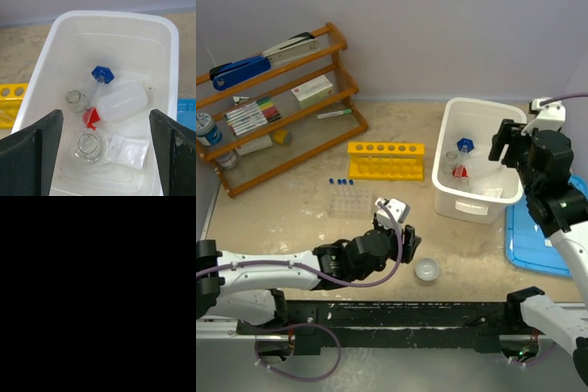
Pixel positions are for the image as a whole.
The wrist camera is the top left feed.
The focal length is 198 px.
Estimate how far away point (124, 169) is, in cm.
41.7
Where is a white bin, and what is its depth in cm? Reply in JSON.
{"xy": [166, 71], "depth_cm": 32.6}
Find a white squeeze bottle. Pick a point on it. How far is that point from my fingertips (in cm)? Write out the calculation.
Where the fingertips would meet: pixel (106, 113), depth ≈ 15.0 cm
White squeeze bottle: pixel (122, 101), depth ≈ 43.0 cm
Forward = object depth - fingertip depth = 43.0 - 15.0 = 28.0 cm
Right of the fingertips ≈ 3.3 cm
Down from the fingertips ≈ 0.5 cm
Total distance = √(forward² + right² + down²) = √(28.0² + 3.3² + 0.5²) = 28.2 cm
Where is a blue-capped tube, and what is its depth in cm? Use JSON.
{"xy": [101, 74], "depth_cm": 47.0}
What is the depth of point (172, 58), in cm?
31.6
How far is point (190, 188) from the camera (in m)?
0.077
